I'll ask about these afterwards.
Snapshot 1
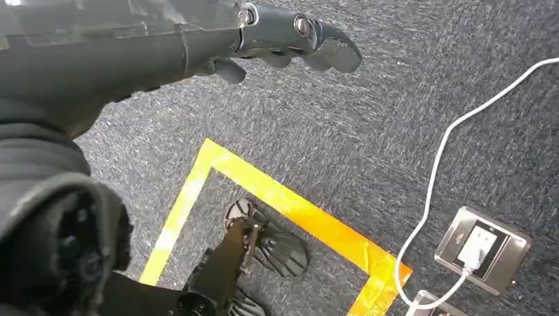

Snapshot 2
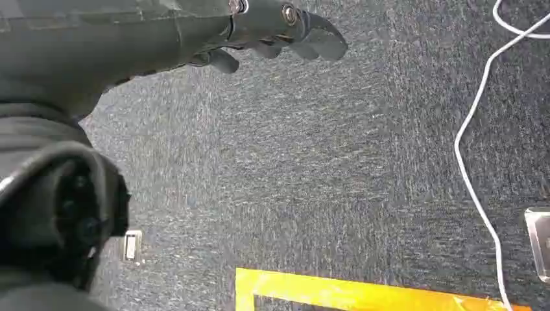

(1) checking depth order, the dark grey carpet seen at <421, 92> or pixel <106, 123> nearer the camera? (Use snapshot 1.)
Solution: The dark grey carpet seen at <421, 92>.
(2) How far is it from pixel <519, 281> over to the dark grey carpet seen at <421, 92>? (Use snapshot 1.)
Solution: 463mm.
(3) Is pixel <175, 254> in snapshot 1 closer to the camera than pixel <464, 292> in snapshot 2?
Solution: Nope.
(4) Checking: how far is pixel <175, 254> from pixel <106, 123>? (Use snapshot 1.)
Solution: 535mm.
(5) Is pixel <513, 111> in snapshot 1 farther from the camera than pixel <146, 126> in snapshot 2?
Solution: Nope.
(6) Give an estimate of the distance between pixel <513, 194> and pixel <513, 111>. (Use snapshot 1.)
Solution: 182mm.
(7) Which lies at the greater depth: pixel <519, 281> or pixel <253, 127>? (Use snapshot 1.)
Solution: Pixel <253, 127>.
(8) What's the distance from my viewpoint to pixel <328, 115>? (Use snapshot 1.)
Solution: 794mm.
